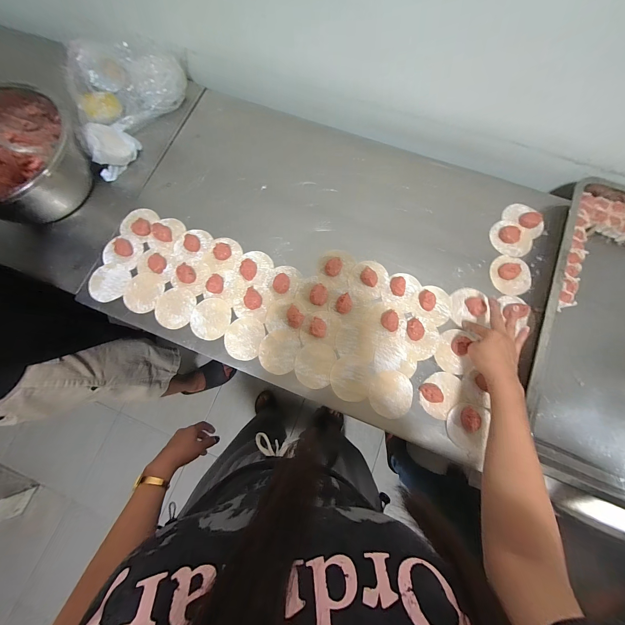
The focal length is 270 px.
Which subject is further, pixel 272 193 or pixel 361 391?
pixel 272 193

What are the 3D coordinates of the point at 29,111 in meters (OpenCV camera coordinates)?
(-0.591, -0.421, 0.557)

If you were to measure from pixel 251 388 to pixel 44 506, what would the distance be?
3.404ft

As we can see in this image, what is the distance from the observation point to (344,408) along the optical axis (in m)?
0.494

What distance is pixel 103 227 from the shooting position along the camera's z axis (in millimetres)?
612

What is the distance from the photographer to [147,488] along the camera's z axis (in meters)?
0.402

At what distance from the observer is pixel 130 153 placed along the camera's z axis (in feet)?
2.000

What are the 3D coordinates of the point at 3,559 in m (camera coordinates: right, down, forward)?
(-1.318, 1.052, 1.136)

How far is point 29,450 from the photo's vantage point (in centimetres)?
114.0

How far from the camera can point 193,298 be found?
54.7 centimetres

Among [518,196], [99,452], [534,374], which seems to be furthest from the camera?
[99,452]

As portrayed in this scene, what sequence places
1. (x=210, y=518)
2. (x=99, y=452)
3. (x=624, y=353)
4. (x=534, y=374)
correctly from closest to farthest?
(x=210, y=518) < (x=534, y=374) < (x=624, y=353) < (x=99, y=452)

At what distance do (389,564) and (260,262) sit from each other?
1.654 ft

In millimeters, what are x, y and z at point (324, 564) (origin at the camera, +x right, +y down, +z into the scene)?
(7, 158, 167)

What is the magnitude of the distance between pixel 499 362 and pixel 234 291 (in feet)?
1.592

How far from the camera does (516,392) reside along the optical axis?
38.2 cm

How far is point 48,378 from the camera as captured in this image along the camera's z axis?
1.860 ft

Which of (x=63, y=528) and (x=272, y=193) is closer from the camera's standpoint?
(x=272, y=193)

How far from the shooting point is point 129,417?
1200mm

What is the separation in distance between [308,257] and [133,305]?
0.371 metres

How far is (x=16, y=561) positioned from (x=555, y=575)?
6.503ft

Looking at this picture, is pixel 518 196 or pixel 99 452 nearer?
pixel 518 196

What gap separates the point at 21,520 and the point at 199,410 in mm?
840
